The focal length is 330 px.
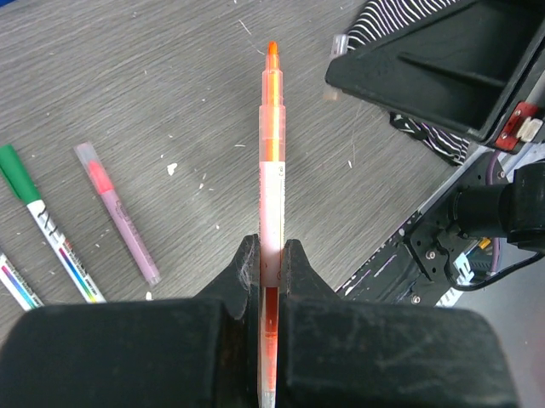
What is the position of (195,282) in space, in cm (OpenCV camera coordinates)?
(-6.6, 6.6, 28.2)

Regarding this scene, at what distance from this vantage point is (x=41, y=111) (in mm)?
241

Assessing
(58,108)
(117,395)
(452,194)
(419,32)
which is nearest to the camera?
(117,395)

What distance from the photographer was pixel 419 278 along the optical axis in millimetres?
388

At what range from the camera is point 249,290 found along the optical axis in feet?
0.29

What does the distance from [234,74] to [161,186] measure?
0.12 m

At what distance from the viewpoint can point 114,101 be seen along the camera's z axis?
0.860ft

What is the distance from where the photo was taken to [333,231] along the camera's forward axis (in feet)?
1.13

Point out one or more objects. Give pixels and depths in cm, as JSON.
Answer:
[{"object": "orange pen", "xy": [271, 144], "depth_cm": 12.4}]

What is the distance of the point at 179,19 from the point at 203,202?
16.1 cm

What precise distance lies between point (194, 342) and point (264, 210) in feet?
0.31

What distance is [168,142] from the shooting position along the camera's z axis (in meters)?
0.28

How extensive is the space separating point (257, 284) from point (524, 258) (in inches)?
21.36

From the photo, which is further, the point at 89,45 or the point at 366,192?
the point at 366,192

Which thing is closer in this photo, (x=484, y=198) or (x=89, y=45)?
(x=89, y=45)

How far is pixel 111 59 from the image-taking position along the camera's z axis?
263 millimetres

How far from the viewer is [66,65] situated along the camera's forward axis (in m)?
0.25

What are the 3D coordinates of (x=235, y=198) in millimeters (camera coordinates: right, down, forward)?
(-34, -6, 301)
